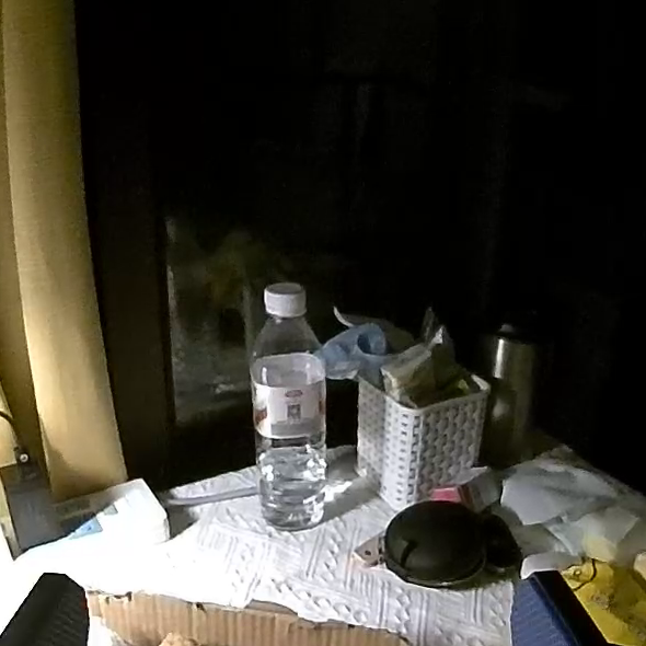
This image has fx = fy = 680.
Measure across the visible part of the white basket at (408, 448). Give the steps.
Real size ≈ 12.1 cm
Opposite edges: (357, 444), (480, 439)
Size in pixels = √((480 - 357)² + (444 - 439)²) = 123 px
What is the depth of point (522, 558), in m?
0.552
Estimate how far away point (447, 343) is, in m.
0.612
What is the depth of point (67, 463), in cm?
57.8
